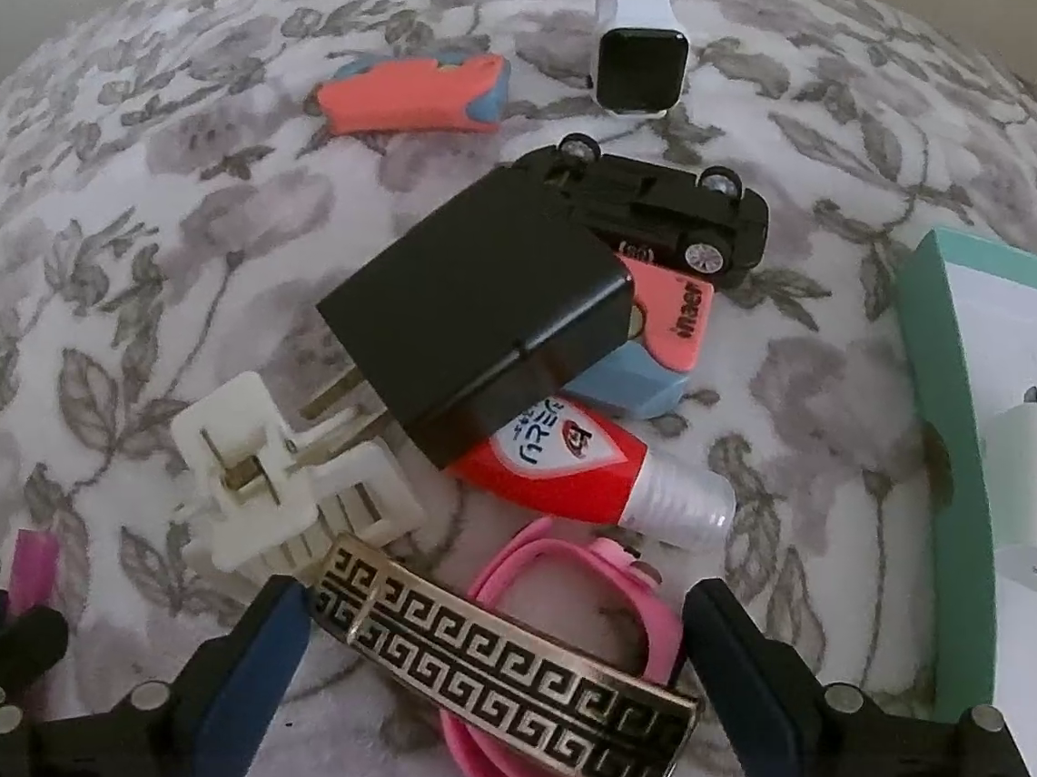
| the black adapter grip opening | 1.9 inches. |
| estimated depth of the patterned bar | 3.3 inches. |
